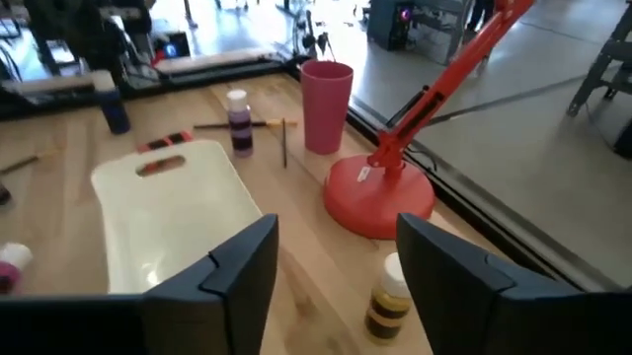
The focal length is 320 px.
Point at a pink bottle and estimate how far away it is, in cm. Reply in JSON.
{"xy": [16, 255], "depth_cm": 32.1}
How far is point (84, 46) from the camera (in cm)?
41.8
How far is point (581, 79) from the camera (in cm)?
299.9
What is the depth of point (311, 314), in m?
0.312
